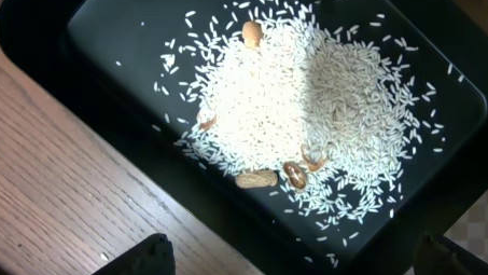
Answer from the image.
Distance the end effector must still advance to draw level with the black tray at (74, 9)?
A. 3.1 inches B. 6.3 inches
B

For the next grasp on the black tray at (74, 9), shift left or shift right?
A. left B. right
A

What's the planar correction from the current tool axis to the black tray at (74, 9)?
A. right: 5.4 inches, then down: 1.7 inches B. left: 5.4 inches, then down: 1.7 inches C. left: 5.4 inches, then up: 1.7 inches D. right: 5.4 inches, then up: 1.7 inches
C

